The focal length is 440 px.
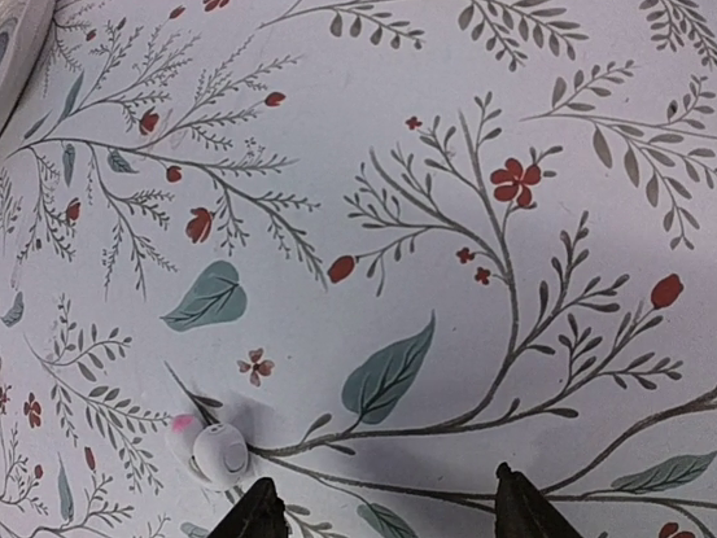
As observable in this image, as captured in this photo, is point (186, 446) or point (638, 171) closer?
point (638, 171)

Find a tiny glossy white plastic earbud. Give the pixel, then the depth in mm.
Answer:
[219,453], 108 mm

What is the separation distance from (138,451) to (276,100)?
12.9 cm

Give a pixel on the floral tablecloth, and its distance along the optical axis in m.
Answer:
[589,118], 0.101 m

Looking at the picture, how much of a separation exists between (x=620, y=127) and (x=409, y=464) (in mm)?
104

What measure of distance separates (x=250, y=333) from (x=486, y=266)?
0.068 metres

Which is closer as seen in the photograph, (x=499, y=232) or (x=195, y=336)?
(x=499, y=232)

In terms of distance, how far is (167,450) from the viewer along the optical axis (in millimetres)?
130

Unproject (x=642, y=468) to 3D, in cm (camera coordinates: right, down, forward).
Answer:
(6.9, 4.9, 8.5)

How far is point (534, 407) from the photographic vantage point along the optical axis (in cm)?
9.7

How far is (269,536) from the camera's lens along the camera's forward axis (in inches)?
3.26

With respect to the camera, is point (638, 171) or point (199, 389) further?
point (199, 389)

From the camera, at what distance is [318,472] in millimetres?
112

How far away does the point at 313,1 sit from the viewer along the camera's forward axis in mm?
136

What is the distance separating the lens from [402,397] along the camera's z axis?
108 millimetres

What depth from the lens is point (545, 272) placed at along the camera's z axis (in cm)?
10.1

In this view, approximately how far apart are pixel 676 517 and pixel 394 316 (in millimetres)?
93

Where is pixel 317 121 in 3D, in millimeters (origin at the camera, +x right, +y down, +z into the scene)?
(-13, -44, 128)

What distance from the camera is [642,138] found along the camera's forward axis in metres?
0.096
